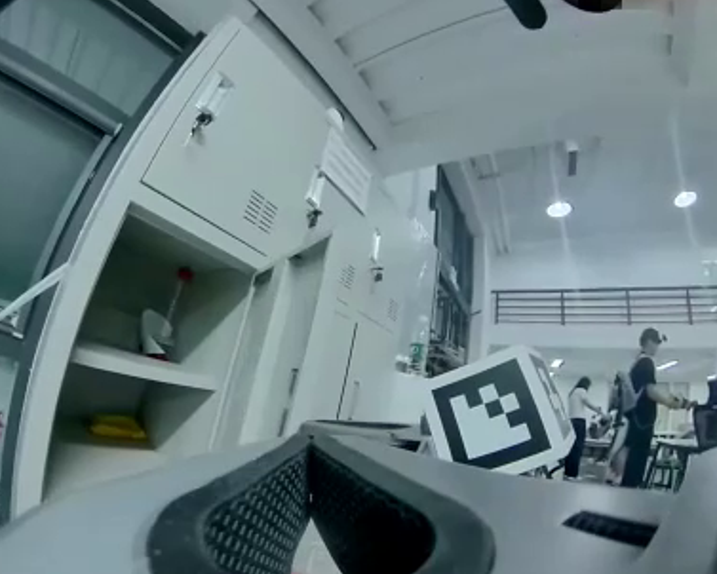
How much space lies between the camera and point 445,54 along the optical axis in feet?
4.341

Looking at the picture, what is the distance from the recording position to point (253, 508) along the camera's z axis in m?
0.066

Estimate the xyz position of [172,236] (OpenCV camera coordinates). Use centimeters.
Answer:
(-28.4, -8.1, 38.0)

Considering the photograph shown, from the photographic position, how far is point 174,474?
2.62 inches

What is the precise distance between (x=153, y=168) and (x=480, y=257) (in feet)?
20.958

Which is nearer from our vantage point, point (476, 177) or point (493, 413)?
point (493, 413)

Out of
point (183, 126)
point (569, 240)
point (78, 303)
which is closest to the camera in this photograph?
point (78, 303)

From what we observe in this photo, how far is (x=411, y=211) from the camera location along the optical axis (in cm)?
240.1

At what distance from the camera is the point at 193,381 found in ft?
1.334

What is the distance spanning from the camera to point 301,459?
0.091 metres

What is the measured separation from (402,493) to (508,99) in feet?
6.527

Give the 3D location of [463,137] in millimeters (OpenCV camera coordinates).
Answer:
(644, -884, 1607)

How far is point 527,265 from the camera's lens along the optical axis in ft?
20.133

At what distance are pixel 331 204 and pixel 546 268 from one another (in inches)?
263.05

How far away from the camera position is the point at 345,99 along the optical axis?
4.977 ft

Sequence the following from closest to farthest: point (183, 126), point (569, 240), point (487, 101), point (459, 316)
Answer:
1. point (183, 126)
2. point (487, 101)
3. point (459, 316)
4. point (569, 240)

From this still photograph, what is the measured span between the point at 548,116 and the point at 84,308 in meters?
2.014

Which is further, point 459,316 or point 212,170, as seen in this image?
point 459,316

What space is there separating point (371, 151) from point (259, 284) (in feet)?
5.423

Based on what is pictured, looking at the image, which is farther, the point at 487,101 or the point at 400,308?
the point at 487,101

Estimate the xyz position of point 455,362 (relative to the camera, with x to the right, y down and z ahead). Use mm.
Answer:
(989, 747, 2838)

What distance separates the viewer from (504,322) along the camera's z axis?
593.8 centimetres

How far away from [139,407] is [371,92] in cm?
201.2
